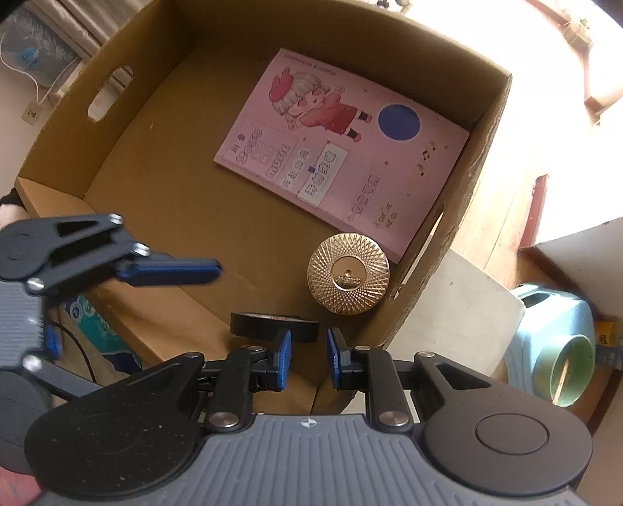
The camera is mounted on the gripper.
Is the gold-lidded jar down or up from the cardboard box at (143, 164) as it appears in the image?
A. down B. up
A
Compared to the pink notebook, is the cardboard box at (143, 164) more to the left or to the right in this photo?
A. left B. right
A
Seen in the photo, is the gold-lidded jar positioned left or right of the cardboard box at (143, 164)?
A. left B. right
B
